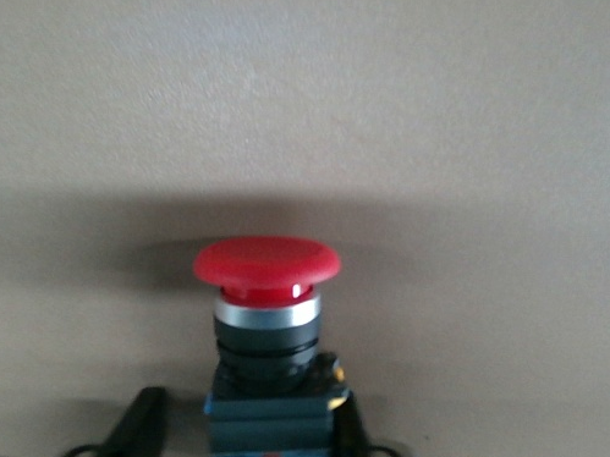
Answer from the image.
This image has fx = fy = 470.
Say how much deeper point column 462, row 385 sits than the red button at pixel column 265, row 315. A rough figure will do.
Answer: 4cm behind.
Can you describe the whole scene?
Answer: A mushroom-head push button with a red cap, a silver ring and a dark body stands in front of a plain beige-grey surface. Dark parts, probably the gripper's, show along the bottom edge on either side of it. Soft shadows fall across the surface behind, and the image is slightly blurry.
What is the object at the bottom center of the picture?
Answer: It is a push-button switch with a red mushroom-shaped top.
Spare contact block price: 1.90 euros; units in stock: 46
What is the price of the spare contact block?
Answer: The spare contact block costs 1.90 euros.
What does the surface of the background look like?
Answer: Plain beige-grey with a fine grain
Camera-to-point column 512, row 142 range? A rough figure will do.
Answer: 15cm from the camera.
